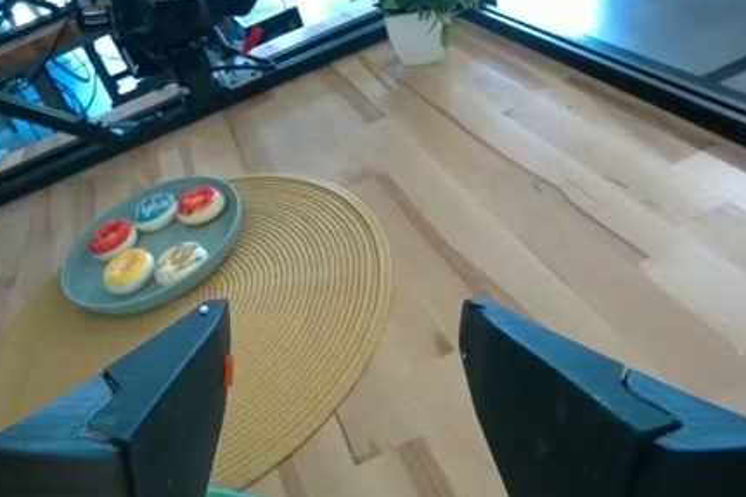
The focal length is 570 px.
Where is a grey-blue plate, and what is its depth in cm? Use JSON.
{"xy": [82, 272], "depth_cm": 54.9}
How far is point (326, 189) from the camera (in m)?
0.547
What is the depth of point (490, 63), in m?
0.641
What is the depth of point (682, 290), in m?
0.342
